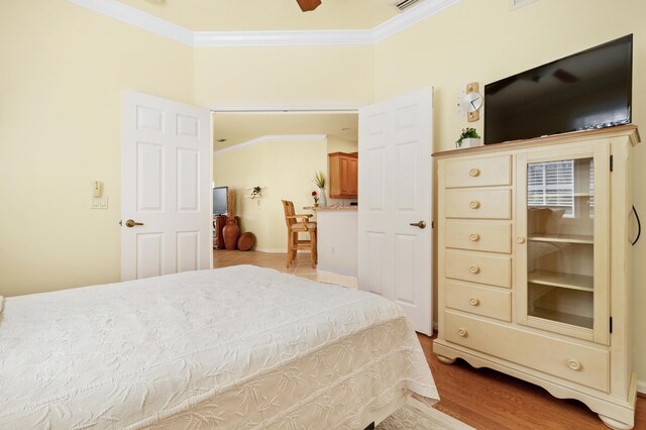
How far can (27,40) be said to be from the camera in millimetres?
2422

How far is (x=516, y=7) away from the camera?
92.7 inches

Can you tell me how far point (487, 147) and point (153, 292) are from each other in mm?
2031

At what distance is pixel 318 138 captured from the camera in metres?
7.35

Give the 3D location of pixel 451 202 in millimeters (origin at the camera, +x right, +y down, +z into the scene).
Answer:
(871, -85, 2232)

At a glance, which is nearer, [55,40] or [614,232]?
[614,232]

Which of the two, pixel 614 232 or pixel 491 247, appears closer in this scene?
pixel 614 232

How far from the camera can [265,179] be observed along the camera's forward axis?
7.55 meters

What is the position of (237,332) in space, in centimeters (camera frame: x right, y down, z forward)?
(-27, 37, 104)

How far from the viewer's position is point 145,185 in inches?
114

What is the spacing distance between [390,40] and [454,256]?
7.23 ft

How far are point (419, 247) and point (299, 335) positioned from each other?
193 cm

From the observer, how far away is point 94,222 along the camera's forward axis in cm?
271

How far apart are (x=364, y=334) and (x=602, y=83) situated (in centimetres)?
183

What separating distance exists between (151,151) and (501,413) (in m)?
3.14

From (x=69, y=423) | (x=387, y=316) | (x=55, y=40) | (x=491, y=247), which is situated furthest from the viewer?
(x=55, y=40)

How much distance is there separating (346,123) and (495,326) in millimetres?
4863

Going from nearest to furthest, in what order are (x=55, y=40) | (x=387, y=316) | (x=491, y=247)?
(x=387, y=316), (x=491, y=247), (x=55, y=40)

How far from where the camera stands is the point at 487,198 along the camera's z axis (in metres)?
2.05

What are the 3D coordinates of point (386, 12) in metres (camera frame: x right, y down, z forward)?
(0.56, -1.81, 2.95)

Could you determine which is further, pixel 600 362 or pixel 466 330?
pixel 466 330

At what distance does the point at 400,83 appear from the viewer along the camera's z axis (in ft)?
10.3

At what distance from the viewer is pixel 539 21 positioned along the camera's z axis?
7.37ft
